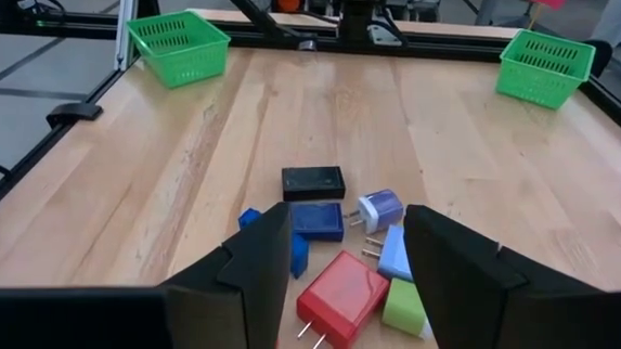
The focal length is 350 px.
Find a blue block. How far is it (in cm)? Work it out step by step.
Position in the image: (317, 218)
Edges: (317, 204), (317, 240)
Apparent size = 240 - 204 = 36 px
Real size: about 3.3 cm
Distance from the camera = focal length * real size / apparent size = 350 * 3.3 / 36 = 32.1 cm
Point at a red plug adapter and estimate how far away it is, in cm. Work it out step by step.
Position in the image: (346, 293)
Edges: (310, 286), (365, 324)
Apparent size = sqrt((365 - 310)^2 + (324 - 286)^2) = 67 px
Real size: about 4.5 cm
Distance from the camera = focal length * real size / apparent size = 350 * 4.5 / 67 = 23.5 cm
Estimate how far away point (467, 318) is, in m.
0.069
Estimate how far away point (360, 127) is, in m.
0.453
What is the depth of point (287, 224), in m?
0.091
